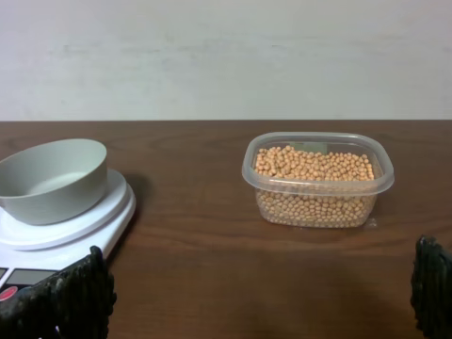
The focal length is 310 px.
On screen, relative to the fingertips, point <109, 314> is lower.
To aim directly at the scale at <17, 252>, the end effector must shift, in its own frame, down.
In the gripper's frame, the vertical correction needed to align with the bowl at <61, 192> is 7.1 cm down.
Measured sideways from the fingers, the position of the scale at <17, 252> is 23.9 cm left.
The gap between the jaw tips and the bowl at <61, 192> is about 26.9 cm.
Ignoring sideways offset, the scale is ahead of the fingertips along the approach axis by 16.7 cm.
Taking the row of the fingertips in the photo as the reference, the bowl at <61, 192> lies above it.
